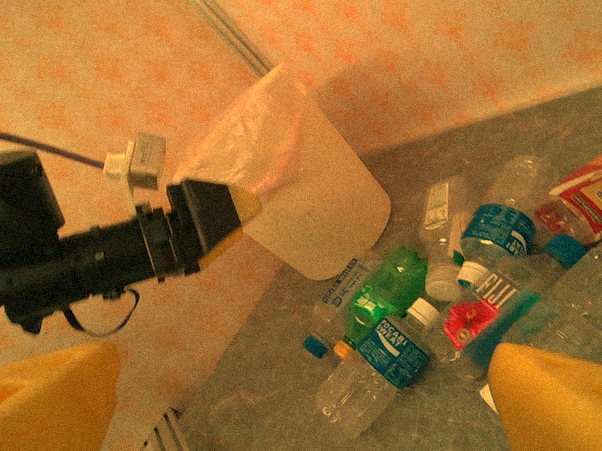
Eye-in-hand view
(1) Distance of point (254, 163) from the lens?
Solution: Point (254, 163) sits 0.494 meters from the camera.
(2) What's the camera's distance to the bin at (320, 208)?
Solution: Looking through the camera, the bin at (320, 208) is about 0.556 meters away.
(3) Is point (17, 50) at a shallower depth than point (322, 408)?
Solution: no
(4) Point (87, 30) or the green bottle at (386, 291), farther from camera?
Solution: Given point (87, 30) and the green bottle at (386, 291), the farther one from the lens is point (87, 30).
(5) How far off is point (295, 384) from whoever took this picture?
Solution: The camera sees point (295, 384) at a depth of 0.523 meters.
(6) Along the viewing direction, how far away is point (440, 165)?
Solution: From the look of it, point (440, 165) is 0.624 meters from the camera.
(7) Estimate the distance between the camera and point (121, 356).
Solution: From where the picture was taken, point (121, 356) is about 0.719 meters away.
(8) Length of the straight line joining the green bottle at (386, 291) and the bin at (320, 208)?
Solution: The green bottle at (386, 291) and the bin at (320, 208) are 0.175 meters apart.
